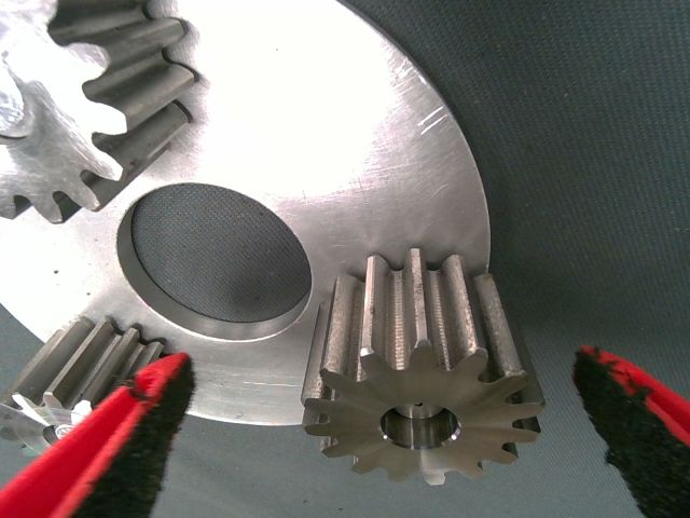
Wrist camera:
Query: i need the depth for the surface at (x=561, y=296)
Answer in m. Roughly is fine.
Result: About 0.11 metres.
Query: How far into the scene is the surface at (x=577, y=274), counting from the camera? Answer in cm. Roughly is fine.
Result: Estimated at 11 centimetres.
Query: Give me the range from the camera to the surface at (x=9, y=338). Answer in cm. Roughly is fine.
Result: Close to 13 centimetres.
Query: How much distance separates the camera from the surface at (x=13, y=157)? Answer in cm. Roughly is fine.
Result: The surface at (x=13, y=157) sits about 6 centimetres away.
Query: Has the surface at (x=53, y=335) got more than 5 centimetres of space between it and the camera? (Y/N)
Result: Y
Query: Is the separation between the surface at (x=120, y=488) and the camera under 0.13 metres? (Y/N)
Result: Y
